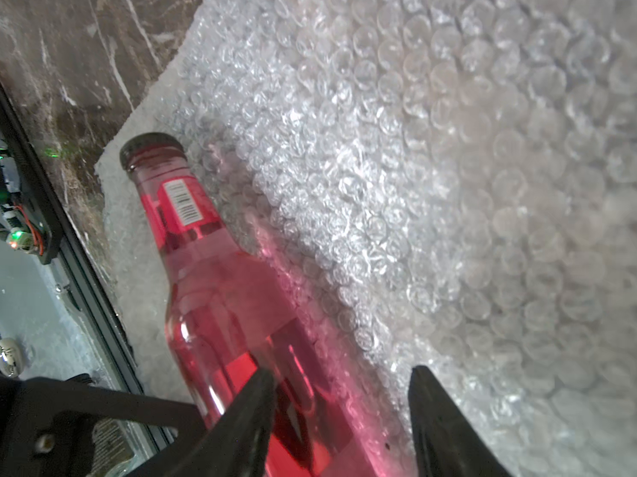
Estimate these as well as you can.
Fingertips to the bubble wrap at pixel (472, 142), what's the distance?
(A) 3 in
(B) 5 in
(A) 3 in
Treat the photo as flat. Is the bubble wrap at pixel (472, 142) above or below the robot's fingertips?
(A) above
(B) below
(A) above
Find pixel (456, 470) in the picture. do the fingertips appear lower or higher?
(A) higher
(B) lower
(A) higher
